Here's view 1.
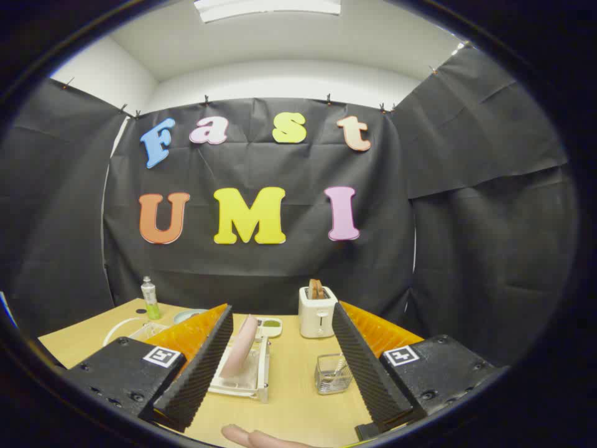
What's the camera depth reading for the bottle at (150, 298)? ~566mm
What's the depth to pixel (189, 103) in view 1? ~944mm
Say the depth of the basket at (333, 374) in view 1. ~316mm
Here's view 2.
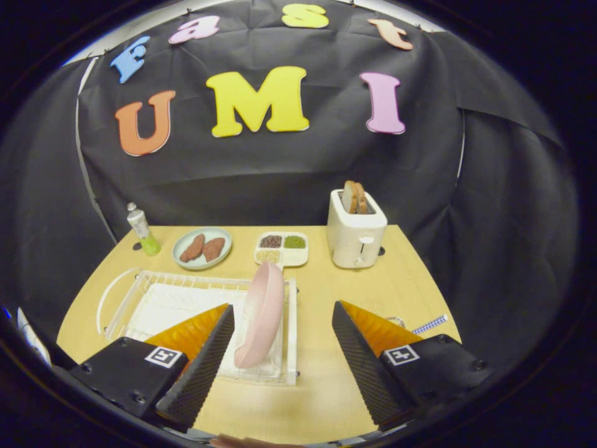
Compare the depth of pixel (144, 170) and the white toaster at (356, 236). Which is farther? pixel (144, 170)
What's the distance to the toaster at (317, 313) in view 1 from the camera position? ~590mm
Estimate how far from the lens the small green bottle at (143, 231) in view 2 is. ~489mm
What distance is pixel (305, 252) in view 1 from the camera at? ~943mm
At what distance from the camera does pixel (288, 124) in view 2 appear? ~605mm
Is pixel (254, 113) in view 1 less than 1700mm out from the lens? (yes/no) yes
